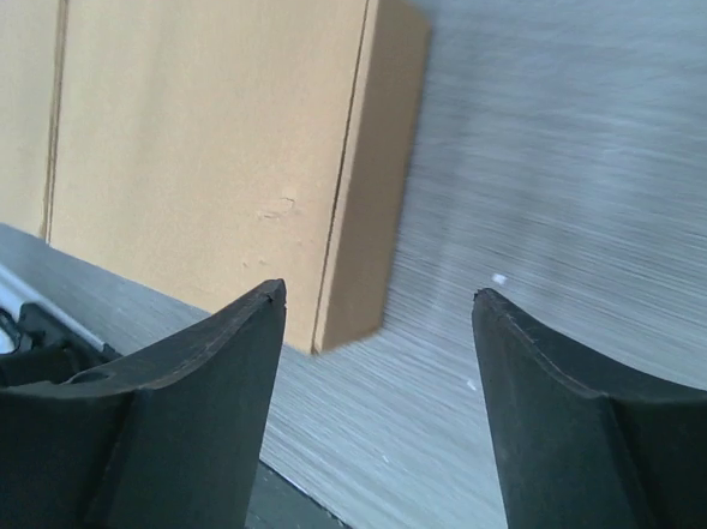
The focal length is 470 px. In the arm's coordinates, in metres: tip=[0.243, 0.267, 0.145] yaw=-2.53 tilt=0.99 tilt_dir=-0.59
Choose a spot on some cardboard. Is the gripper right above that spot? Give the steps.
Cardboard: at (235, 124)
Where the gripper would land: (487, 279)
Gap right in the image ~ -0.119 m
Gap up in the image ~ 0.083 m
Image right, in the arm's axes = (cos(yaw), sin(yaw)) = (cos(-2.53), sin(-2.53)) = (-0.819, -0.574)
Image up, in the arm's axes = (-sin(yaw), cos(yaw)) = (0.574, -0.819)
Move = gap right * image right + gap up * image up = -0.119 * (-0.819, -0.574) + 0.083 * (0.574, -0.819) = (0.145, 0.000) m
Goal = tip + move = (0.243, 0.267) + (0.145, 0.000) = (0.388, 0.267) m
Length of the move = sqrt(0.145**2 + 0.000**2) = 0.145 m
Lined up (within 0.02 m)? 0.145 >= 0.02, so no
